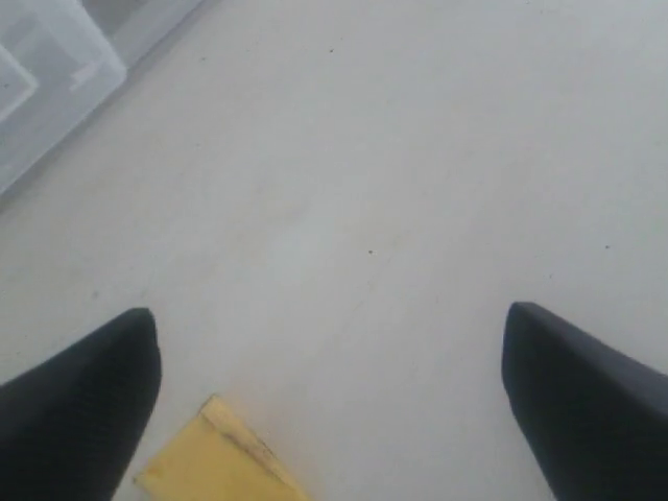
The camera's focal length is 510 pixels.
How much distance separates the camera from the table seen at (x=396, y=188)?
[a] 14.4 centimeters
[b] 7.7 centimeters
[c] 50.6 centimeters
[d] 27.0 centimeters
d
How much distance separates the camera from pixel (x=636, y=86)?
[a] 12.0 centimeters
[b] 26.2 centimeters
b
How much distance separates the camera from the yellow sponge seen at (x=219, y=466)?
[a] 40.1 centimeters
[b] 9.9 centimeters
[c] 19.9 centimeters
c
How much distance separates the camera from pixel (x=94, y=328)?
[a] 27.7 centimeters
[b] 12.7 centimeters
a
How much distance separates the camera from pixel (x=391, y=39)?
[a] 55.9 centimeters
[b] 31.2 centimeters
b
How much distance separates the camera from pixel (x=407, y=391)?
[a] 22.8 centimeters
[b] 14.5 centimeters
a
